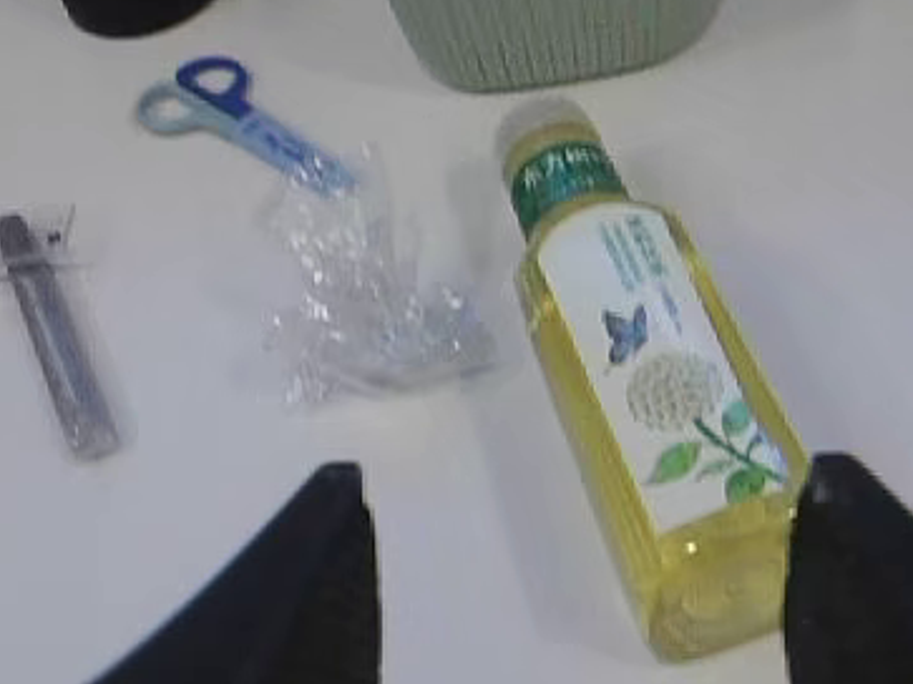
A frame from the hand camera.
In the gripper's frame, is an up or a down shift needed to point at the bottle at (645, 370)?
Down.
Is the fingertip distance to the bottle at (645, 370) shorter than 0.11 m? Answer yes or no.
No.
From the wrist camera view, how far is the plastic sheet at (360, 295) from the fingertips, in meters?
0.363 m.
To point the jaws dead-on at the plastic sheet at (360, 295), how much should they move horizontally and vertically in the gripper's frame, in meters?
Left 0.076 m; down 0.144 m.
